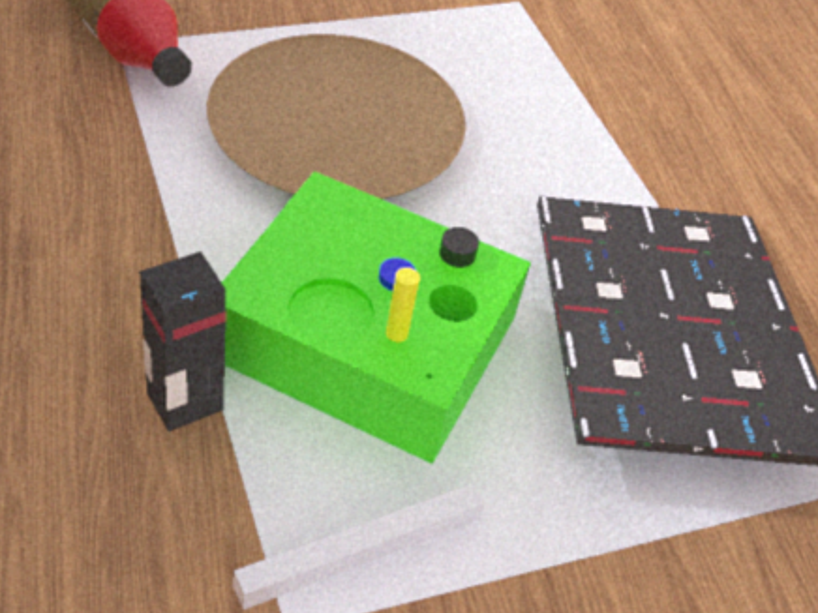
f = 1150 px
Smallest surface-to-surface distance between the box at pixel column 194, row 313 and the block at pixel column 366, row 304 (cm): 1.3 centimetres
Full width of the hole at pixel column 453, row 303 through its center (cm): 3.2 centimetres
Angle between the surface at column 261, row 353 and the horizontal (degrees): 90°
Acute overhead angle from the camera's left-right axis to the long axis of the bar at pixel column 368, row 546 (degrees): 27°
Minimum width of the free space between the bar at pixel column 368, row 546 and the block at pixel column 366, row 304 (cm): 3.1 centimetres
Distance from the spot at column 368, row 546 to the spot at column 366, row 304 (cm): 16.0 centimetres
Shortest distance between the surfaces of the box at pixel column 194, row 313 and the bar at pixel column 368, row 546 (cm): 11.4 centimetres
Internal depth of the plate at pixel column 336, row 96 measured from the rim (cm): 1.2 centimetres
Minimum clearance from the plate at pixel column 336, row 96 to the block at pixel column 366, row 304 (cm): 2.0 centimetres
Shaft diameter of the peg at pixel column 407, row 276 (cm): 1.4 centimetres
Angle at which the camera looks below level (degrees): 48°
